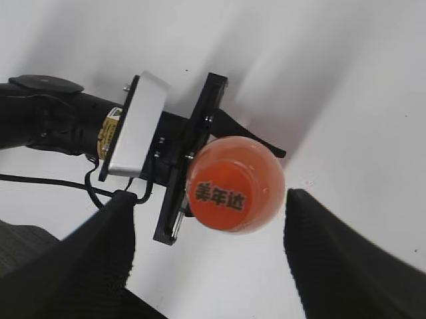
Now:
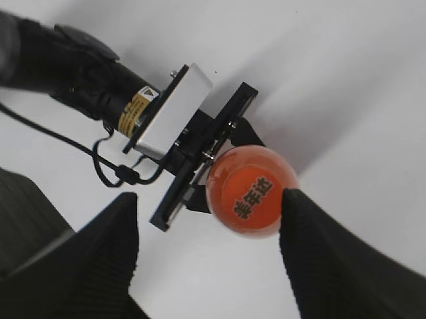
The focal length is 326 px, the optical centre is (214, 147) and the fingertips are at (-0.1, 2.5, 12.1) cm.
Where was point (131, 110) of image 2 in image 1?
[105, 136]
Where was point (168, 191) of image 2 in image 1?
[163, 203]
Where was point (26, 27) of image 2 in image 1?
out of view
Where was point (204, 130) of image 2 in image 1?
[181, 133]
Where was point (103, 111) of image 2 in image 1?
[80, 145]
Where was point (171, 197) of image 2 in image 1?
[168, 208]
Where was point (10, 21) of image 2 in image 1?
out of view
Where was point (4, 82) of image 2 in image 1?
out of view
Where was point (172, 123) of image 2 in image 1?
[139, 137]
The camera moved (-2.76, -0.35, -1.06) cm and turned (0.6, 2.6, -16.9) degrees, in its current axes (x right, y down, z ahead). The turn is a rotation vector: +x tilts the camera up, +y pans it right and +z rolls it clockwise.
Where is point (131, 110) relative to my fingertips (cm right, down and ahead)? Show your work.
In image 1: (105, 136)
Lens distortion: small
With the camera's turn undone = (105, 136) rotated by (-0.6, -2.6, 16.9) degrees = (96, 105)
Disparity in x = 96 - 131 = -35 px
Pixels from centre = 96 - 214 = -118 px
Depth = (focal length · move right - pixels from centre · move ahead) / disparity = (326 · (-2.76) - (-118) · (-1.06)) / (-35) = (-899.76 - 125.08) / (-35) = -1024.84 / (-35) = 29.3 cm
Right of the camera = (x - centre x) · depth / focal length = (131 - 214) · 29.3 / 326 = -7.5 cm
Down from the camera = (y - centre y) · depth / focal length = (110 - 147) · 29.3 / 326 = -3.3 cm
Offset = (right, down, depth) - fingertips = (-7.5, -3.3, 29.3) - (-0.1, 2.5, 12.1) = (-7.4, -5.8, 17.2) cm
Is that point where the fingertips would close? no
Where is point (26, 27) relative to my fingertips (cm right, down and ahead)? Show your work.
In image 1: out of view, so can't triangulate
Depth ≈ 24.1 cm
Right of the camera = (x - centre x) · depth / focal length = (26 - 214) · 24.1 / 326 = -13.9 cm
Down from the camera = (y - centre y) · depth / focal length = (27 - 147) · 24.1 / 326 = -8.9 cm
Offset = (right, down, depth) - fingertips = (-13.9, -8.9, 24.1) - (-0.1, 2.5, 12.1) = (-13.8, -11.4, 12.0) cm
Is that point where the fingertips would close? no
